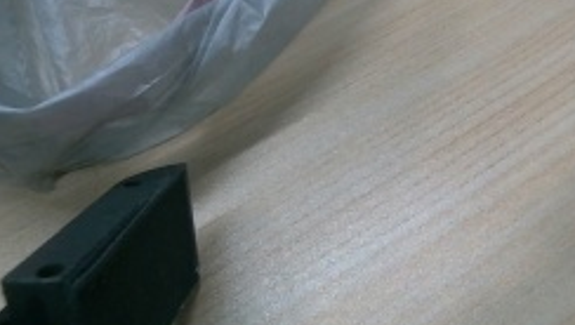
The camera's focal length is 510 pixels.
Prompt: Determine whether pixel (272, 135) or pixel (111, 189) is closer to the camera. Tell me briefly.
Response: Of pixel (272, 135) and pixel (111, 189), the camera is closer to pixel (111, 189).

Prompt: Determine whether pixel (521, 276) or pixel (385, 90) is closer to the camera. Tell me briefly.
Response: Of pixel (521, 276) and pixel (385, 90), the camera is closer to pixel (521, 276).

Prompt: Not the pixel distance, the real one: how far is pixel (540, 64) from pixel (465, 3)? A rough figure will do. Tell me briefly.
Response: The real-world distance between pixel (540, 64) and pixel (465, 3) is approximately 3 centimetres.

Prompt: depth of pixel (540, 64)
A rough figure will do. Tell me briefly.
Response: The depth of pixel (540, 64) is 12 centimetres.

